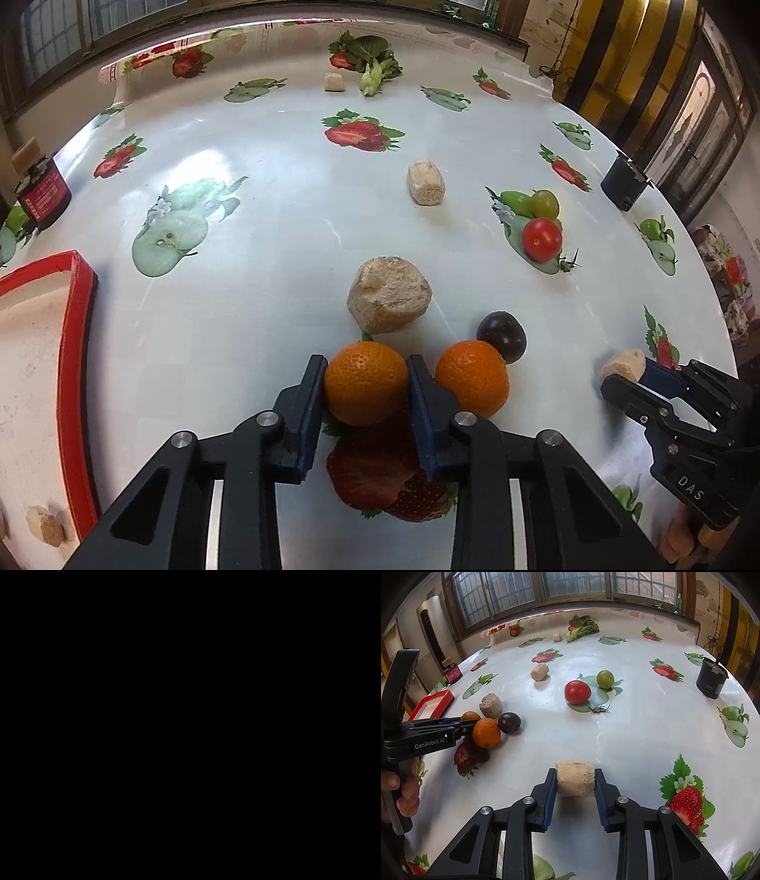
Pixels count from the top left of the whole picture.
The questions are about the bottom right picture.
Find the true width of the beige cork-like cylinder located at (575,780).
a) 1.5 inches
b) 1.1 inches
b)
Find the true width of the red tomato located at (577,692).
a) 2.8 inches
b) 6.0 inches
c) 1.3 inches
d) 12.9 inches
c)
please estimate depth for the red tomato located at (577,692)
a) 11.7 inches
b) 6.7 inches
b)
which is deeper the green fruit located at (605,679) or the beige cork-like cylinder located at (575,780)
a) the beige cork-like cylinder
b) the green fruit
b)
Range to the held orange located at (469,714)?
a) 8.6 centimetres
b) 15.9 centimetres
b)
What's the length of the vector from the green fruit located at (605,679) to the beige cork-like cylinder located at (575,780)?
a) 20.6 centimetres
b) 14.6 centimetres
b)
